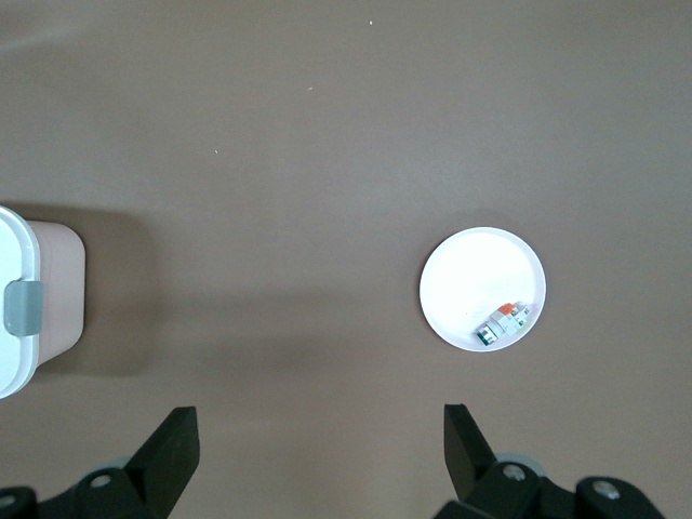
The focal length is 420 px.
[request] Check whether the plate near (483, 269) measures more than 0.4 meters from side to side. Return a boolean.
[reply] false
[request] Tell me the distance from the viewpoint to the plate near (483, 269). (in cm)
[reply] Along the camera's viewing axis, the plate near (483, 269) is 62.5 centimeters out.
